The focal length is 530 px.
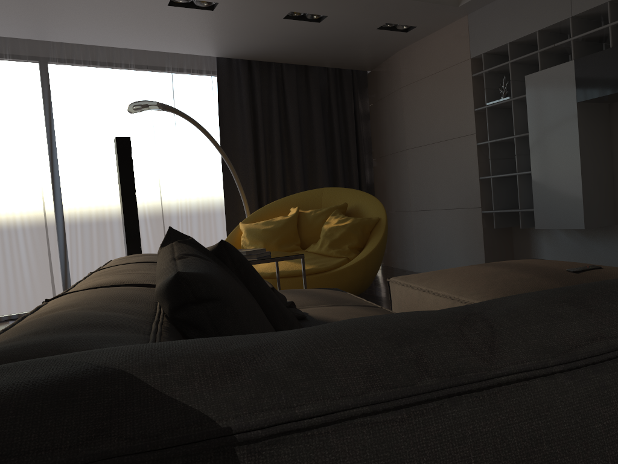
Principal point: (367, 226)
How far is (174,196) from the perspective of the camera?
582cm

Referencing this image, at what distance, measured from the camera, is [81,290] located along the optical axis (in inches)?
48.3

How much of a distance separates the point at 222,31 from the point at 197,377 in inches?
196

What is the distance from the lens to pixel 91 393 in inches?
15.8

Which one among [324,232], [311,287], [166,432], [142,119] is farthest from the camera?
[142,119]

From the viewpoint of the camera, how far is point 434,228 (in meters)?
5.69

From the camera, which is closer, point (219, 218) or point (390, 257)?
point (219, 218)

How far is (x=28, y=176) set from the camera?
5049 mm

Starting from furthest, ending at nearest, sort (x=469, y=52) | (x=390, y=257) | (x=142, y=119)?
(x=390, y=257), (x=142, y=119), (x=469, y=52)

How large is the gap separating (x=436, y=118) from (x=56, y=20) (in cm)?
348

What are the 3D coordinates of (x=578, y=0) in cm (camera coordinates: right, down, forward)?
(156, -167, 392)

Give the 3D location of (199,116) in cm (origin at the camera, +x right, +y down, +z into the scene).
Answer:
(-190, -124, 603)

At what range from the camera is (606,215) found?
4191 mm

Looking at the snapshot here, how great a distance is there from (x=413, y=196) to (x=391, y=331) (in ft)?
18.0

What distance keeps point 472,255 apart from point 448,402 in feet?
15.9

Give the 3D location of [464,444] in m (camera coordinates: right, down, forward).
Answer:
(0.08, 0.18, 0.44)

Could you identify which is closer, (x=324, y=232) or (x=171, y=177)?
(x=324, y=232)

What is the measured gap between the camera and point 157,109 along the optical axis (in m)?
4.36

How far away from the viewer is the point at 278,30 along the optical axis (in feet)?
16.3

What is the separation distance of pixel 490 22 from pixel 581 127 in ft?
4.45

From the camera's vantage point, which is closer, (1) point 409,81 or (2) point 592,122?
(2) point 592,122

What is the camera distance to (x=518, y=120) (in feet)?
15.1

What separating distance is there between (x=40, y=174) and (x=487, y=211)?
429cm
